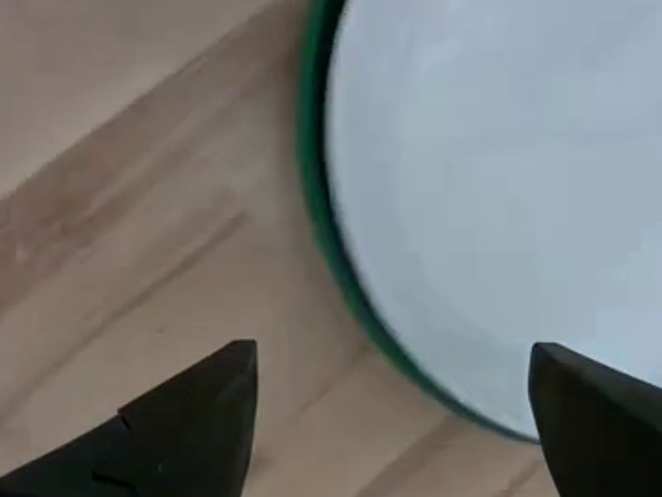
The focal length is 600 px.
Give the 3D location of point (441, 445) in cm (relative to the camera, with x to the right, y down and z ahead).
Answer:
(4.7, 8.4, 25.4)

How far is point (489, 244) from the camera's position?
228 millimetres

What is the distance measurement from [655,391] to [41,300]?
0.662ft

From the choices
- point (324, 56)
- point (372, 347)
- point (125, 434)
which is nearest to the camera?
point (125, 434)

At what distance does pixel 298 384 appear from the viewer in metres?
0.239

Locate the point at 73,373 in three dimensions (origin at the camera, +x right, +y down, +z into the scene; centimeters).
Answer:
(-9.5, 4.6, 22.1)

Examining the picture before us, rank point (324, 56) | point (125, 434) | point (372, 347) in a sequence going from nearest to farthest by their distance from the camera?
point (125, 434), point (324, 56), point (372, 347)

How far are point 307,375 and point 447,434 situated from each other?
2.64 inches

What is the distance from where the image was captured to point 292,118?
9.18 inches

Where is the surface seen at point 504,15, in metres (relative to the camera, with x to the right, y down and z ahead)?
(0.064, -0.085, 0.221)

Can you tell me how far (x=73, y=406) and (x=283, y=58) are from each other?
15.3 centimetres

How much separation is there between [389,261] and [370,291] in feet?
0.053

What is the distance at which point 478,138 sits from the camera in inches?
8.85

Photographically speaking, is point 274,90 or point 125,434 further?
point 274,90

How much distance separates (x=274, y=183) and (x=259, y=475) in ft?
0.380

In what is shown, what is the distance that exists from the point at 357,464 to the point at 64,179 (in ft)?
0.522

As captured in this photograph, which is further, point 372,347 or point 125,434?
point 372,347

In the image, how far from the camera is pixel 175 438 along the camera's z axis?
6.7 cm

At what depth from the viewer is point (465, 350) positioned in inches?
8.49

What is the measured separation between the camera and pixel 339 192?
188mm

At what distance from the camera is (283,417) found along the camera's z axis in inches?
9.40

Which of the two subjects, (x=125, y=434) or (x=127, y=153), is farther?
(x=127, y=153)

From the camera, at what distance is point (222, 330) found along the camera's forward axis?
232 mm
